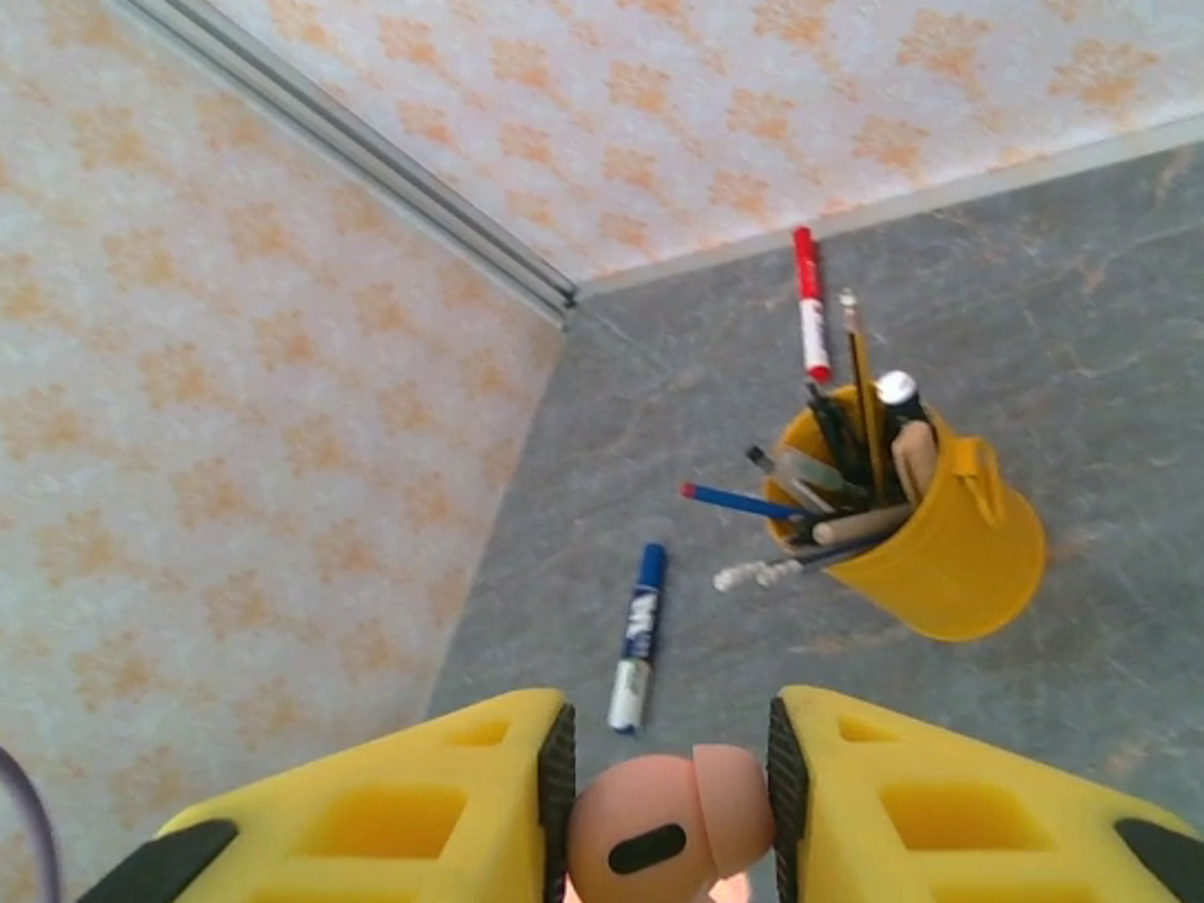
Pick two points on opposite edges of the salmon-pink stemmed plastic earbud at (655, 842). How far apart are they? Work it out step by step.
True size ≈ 2.0 cm
Endpoints: (569, 842), (771, 842)
Apparent size = 771 - 569 = 202 px
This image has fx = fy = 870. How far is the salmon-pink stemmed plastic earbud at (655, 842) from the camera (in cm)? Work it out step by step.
Distance from the camera = focal length * true size / apparent size = 870 * 2.0 / 202 = 8.6 cm
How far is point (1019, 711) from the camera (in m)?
0.409
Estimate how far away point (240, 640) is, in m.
0.699
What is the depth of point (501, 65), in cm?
66.5
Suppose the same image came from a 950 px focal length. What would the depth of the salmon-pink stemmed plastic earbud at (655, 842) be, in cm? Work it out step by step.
Distance from the camera = focal length * true size / apparent size = 950 * 2.0 / 202 = 9.4 cm
